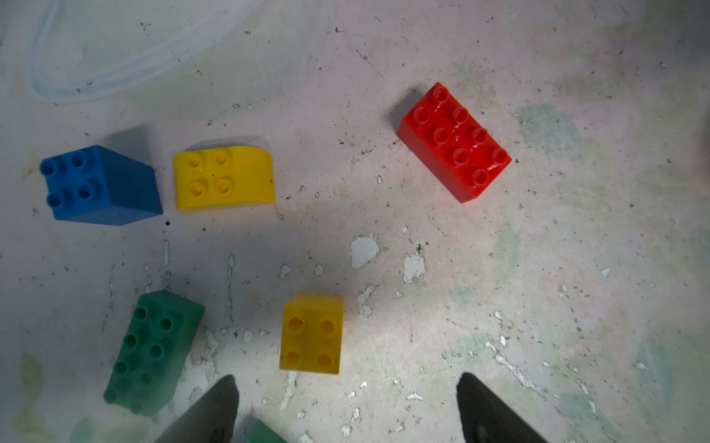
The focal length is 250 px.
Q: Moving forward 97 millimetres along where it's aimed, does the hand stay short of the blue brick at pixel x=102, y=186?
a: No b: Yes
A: a
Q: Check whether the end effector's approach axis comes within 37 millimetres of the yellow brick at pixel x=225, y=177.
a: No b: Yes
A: a
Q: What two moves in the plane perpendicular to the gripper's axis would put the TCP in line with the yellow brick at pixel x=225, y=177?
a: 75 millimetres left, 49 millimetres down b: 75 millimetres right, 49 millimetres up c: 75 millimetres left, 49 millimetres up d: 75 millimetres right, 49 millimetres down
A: c
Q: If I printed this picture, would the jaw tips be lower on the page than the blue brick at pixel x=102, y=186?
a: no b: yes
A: b
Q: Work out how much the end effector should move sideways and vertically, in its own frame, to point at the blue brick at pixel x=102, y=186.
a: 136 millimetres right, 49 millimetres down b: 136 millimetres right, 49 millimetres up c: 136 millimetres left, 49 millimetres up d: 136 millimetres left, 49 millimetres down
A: c
